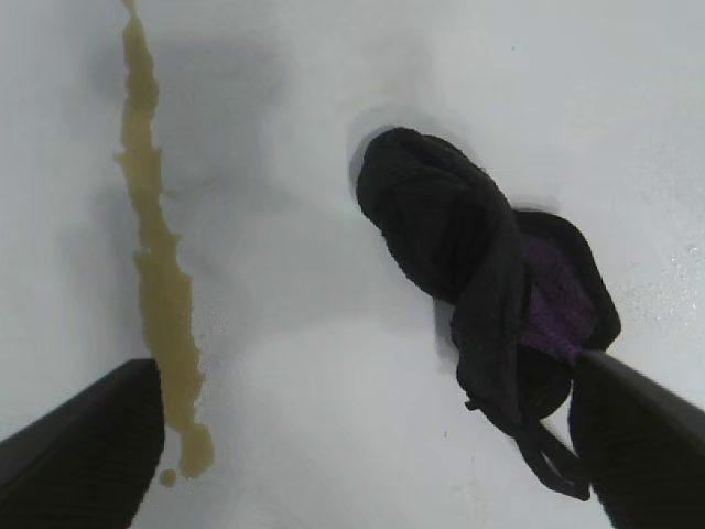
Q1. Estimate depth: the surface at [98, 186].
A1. I'd say 27.3 centimeters.

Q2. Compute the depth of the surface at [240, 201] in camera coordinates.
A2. 25.7 centimeters, roughly.

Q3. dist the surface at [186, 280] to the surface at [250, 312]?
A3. Straight line: 3.5 centimeters.

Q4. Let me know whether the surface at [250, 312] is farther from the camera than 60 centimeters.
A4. No

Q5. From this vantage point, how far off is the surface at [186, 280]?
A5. About 26.3 centimeters.

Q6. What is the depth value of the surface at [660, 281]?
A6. I'd estimate 21.9 centimeters.

